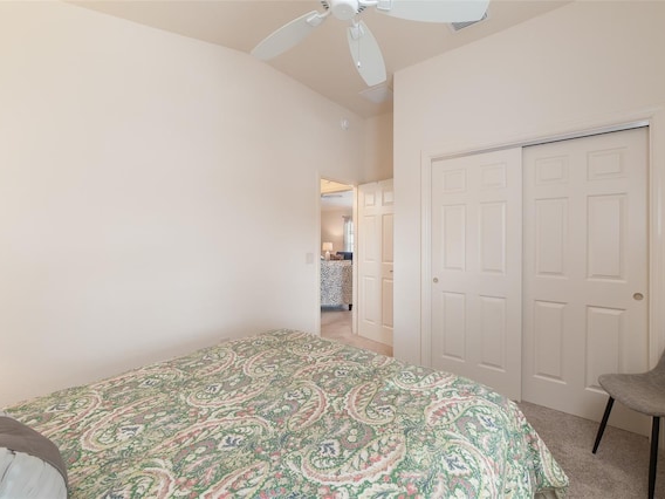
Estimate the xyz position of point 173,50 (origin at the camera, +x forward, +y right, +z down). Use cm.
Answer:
(221, -112, -141)

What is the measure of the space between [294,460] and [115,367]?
5.79 feet

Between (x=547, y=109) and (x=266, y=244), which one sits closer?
(x=547, y=109)

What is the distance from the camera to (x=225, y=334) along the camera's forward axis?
2.48 metres

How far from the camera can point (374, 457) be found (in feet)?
2.56

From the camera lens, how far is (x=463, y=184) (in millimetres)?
2366

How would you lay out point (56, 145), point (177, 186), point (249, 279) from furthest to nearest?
point (249, 279) → point (177, 186) → point (56, 145)

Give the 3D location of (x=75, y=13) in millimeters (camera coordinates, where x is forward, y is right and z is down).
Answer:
(1860, -1501, -1386)

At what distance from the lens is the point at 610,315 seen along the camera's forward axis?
1.82m

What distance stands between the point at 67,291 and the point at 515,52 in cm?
329

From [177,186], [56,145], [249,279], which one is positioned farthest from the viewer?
[249,279]

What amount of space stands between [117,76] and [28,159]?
0.72 m

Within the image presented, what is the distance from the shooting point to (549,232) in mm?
2022

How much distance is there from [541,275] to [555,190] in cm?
60

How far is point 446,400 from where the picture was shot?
103cm

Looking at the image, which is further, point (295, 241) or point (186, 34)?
point (295, 241)

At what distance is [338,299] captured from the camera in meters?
5.29

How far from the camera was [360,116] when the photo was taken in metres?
3.64

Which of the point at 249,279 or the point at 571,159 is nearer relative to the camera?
the point at 571,159

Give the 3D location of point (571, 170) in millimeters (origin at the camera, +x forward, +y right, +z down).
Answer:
(1927, 1611, -529)

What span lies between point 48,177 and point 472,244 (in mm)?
2775

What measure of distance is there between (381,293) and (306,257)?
107 centimetres

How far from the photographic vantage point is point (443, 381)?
117cm
